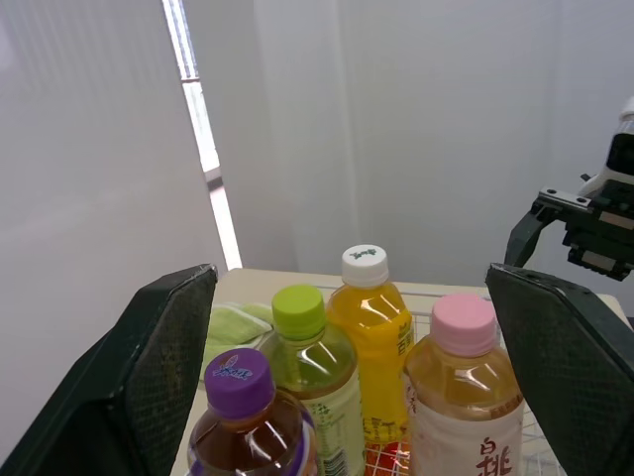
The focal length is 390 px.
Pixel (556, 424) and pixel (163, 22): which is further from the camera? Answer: pixel (163, 22)
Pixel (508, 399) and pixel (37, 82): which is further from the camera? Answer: pixel (37, 82)
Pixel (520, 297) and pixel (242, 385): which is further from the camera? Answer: pixel (242, 385)
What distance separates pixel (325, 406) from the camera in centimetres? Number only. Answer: 24.9
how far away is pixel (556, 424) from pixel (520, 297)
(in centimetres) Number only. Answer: 2.5
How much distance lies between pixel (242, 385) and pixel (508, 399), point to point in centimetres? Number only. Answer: 13.5
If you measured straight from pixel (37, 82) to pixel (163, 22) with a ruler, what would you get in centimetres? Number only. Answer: 31.9
